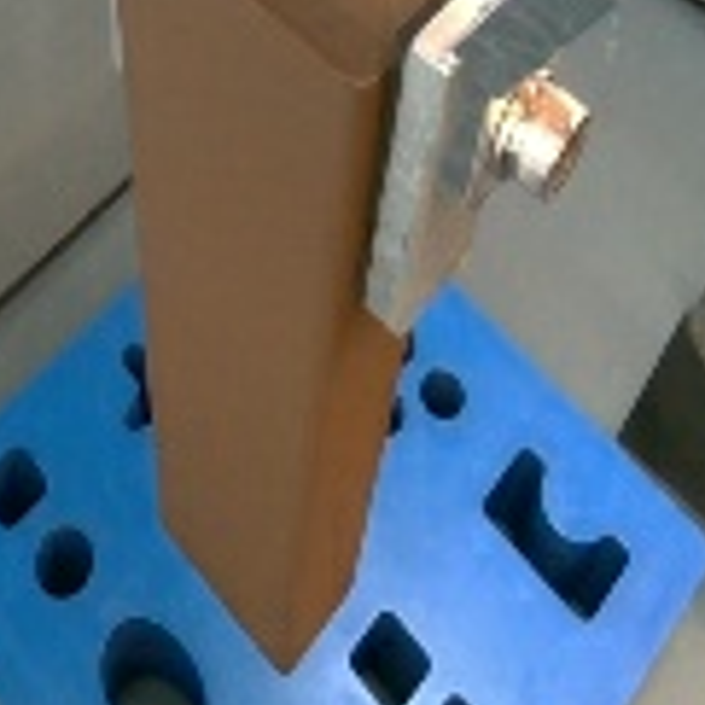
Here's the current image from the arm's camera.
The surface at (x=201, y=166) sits 0.142m from the camera.
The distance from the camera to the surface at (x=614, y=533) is 0.375m.
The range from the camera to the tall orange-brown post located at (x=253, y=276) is 0.146m.
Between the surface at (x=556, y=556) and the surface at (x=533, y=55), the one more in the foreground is the surface at (x=533, y=55).
